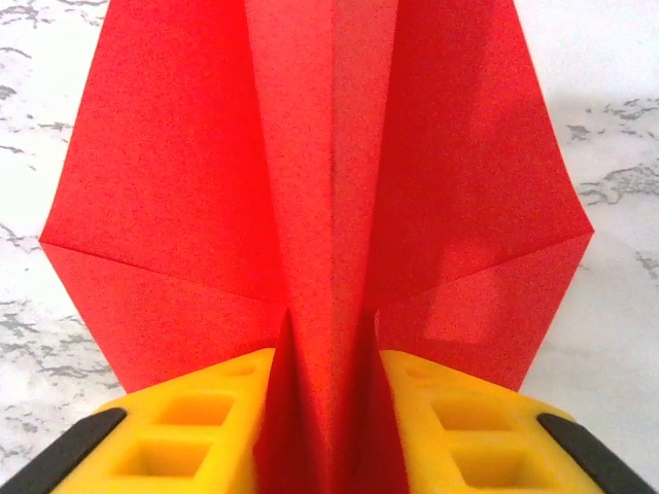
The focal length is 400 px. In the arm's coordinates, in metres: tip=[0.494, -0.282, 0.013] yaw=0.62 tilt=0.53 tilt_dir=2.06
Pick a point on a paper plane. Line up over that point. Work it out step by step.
Paper plane: pixel (330, 154)
Going straight down, the gripper lands at: (332, 370)
Gap right in the picture ≈ -0.002 m
Gap up in the picture ≈ 0.043 m
Picture right, in the arm's axes = (cos(yaw), sin(yaw)) = (cos(0.62), sin(0.62)) = (0.814, 0.581)
Picture up, in the arm's axes = (-sin(yaw), cos(yaw)) = (-0.581, 0.814)
Move = gap right · picture right + gap up · picture up = -0.002 · (0.814, 0.581) + 0.043 · (-0.581, 0.814) = (-0.027, 0.034) m
Goal = tip + move = (0.494, -0.282) + (-0.027, 0.034) = (0.467, -0.248) m
Length of the move = √((-0.027)² + 0.034²) = 0.043 m
Lined up to begin with (within 0.02 m)? 0.043 ≥ 0.02, so no
